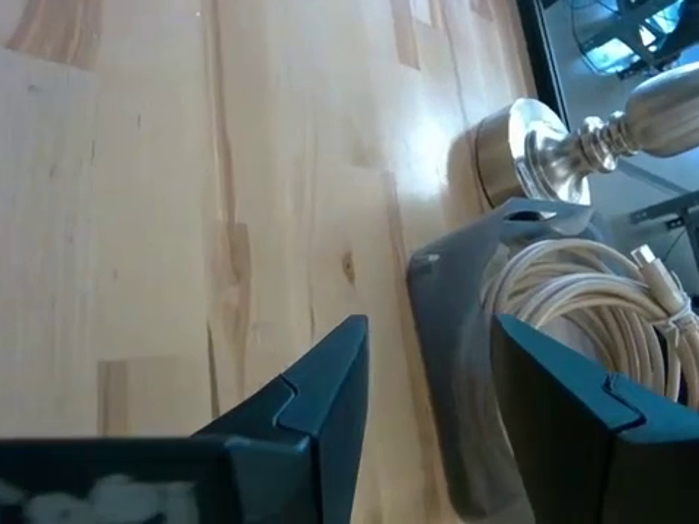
The lateral move that lines the hand up with the grey tray @ [457, 335] is 0.03 m to the right.
Along the gripper's pointing direction, the grey tray @ [457, 335] lies ahead of the fingertips by 0.15 m.
